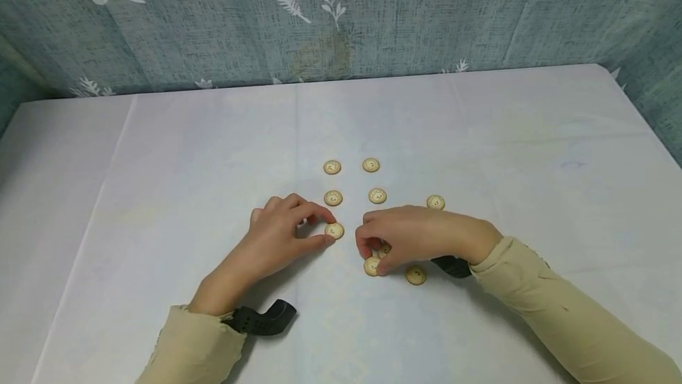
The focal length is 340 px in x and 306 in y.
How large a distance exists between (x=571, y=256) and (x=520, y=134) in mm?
215

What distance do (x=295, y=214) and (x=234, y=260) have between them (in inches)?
3.27

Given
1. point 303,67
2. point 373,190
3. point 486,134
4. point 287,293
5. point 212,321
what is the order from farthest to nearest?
point 303,67 → point 486,134 → point 373,190 → point 287,293 → point 212,321

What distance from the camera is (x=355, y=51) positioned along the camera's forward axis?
544 mm

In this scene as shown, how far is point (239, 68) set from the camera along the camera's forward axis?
56.7cm

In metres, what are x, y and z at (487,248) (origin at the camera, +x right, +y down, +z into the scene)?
(0.135, 0.058, 0.305)

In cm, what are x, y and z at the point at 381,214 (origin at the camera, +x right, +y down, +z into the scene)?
(4.6, 2.8, 38.6)

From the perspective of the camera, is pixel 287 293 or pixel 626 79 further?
pixel 626 79

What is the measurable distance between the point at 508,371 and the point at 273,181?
374 millimetres

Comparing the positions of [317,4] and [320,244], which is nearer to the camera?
[320,244]

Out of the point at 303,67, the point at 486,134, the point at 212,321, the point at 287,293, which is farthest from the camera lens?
the point at 303,67

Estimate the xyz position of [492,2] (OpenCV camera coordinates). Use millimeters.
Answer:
(226, -315, 480)

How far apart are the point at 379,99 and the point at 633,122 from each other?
0.406m

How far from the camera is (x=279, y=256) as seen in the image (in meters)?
0.374

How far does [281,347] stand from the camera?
1.247ft

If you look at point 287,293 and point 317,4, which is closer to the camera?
point 287,293

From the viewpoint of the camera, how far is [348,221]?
446 mm

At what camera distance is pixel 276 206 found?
1.415 feet

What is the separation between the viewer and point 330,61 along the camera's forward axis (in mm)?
553

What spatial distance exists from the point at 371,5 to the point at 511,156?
32.3cm

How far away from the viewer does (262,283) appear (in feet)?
1.366

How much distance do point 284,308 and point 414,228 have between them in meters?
0.171

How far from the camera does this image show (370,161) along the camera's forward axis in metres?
0.486
